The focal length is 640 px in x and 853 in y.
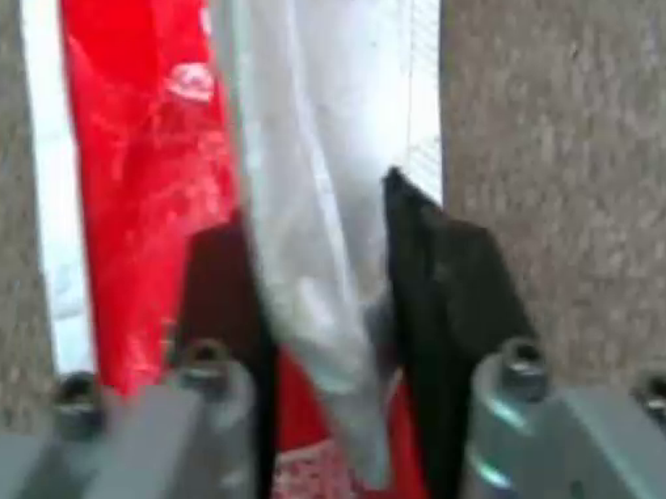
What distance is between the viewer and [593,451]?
0.07 m

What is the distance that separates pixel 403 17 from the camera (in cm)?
13.1

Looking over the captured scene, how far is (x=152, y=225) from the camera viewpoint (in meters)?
0.14

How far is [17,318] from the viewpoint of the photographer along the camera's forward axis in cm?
13.5

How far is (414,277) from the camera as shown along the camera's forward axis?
10.6cm

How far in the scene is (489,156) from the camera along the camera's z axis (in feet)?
0.45

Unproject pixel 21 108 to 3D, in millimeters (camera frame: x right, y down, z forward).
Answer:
(-71, -24, 138)

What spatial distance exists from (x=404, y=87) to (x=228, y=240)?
0.05m

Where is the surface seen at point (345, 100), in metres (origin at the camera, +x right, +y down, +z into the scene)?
(0.002, -0.022, 0.122)

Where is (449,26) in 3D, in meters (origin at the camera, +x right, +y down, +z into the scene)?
(0.024, -0.035, 0.135)

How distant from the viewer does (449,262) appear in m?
0.10

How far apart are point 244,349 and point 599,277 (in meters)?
0.08

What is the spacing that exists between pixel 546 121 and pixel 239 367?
0.08 m

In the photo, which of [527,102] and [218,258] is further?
[527,102]

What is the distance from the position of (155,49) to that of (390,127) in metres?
0.05

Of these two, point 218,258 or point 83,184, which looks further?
point 83,184

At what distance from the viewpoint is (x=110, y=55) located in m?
0.14

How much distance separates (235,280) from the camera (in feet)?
0.33

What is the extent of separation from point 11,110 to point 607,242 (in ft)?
0.43

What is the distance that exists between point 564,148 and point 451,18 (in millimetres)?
31

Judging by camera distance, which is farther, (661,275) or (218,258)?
(661,275)
